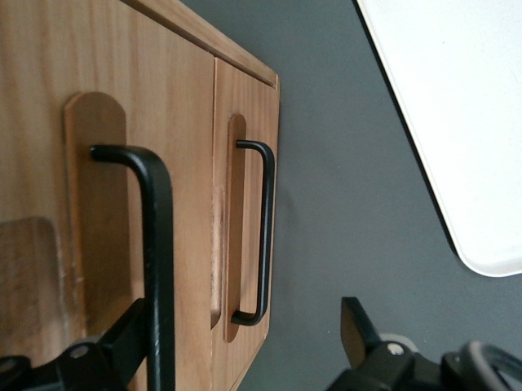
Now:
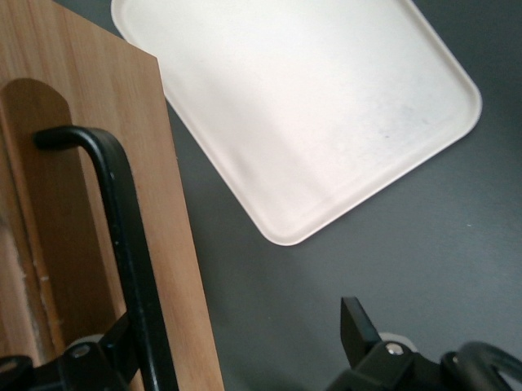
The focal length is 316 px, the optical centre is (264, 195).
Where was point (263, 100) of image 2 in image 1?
[511, 107]
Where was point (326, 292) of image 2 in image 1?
[510, 334]
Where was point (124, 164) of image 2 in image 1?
moved
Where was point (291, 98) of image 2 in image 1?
out of view
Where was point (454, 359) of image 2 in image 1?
on the gripper
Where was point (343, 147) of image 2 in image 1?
out of view
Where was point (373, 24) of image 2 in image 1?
out of view
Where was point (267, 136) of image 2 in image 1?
[501, 149]
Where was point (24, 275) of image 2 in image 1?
moved
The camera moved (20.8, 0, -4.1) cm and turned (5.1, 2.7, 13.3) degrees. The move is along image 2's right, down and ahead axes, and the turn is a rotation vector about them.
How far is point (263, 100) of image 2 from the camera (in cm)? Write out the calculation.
Match in image 1: (511, 107)
Lens distortion: small
Corrected for the turn = (511, 107) rotated by (-5.1, -2.7, -13.3) degrees = (460, 90)
Shift in x = 460 - 263 = 197 px
Pixels from centre = 460 - 264 = 196 px
Depth = (focal length * move right - pixels from centre * move ahead) / shift = (316 * 20.8 - 196 * (-4.1)) / 197 = (6572.8 - (-803.6)) / 197 = 7376.4 / 197 = 37.4 cm
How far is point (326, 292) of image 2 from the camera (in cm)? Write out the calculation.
Match in image 1: (510, 334)
Lens distortion: small
Corrected for the turn = (510, 334) rotated by (-5.1, -2.7, -13.3) degrees = (523, 303)
Shift in x = 523 - 326 = 197 px
Pixels from centre = 523 - 264 = 259 px
Depth = (focal length * move right - pixels from centre * move ahead) / shift = (316 * 20.8 - 259 * (-4.1)) / 197 = (6572.8 - (-1061.9)) / 197 = 7634.7 / 197 = 38.8 cm
